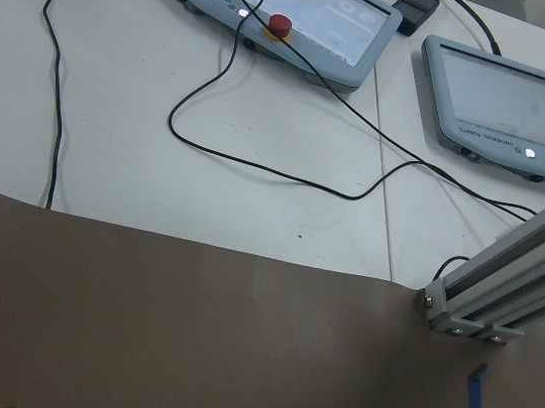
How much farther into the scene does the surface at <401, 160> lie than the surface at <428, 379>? 268 mm
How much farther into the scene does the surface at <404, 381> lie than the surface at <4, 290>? 46 mm
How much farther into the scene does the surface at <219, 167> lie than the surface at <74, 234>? 200 mm
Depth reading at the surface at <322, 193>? 517 mm
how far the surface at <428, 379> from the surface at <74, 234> 250 mm
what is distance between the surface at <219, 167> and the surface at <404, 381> 279 mm
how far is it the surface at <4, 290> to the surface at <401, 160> 458 mm
